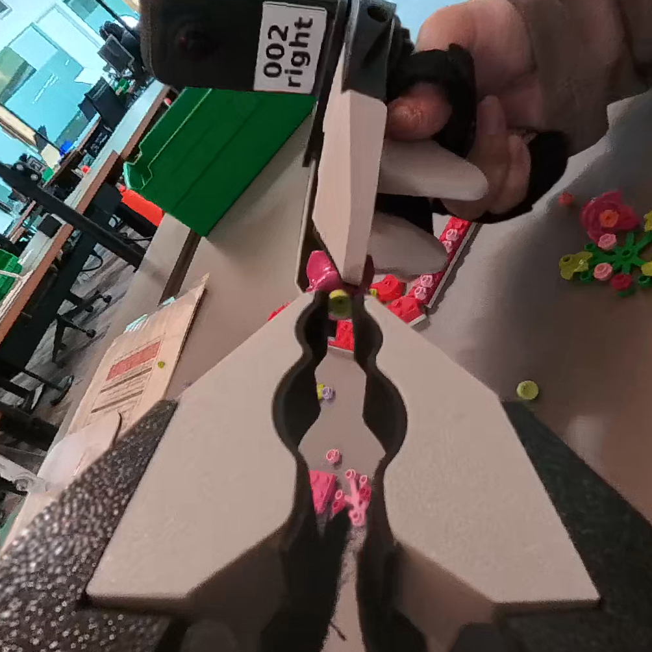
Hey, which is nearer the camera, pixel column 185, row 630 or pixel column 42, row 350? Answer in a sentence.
The closer one is pixel column 185, row 630.
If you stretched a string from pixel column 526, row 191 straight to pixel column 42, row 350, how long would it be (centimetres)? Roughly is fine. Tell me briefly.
539 cm
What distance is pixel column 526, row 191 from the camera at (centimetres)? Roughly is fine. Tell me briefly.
Close to 23 cm.
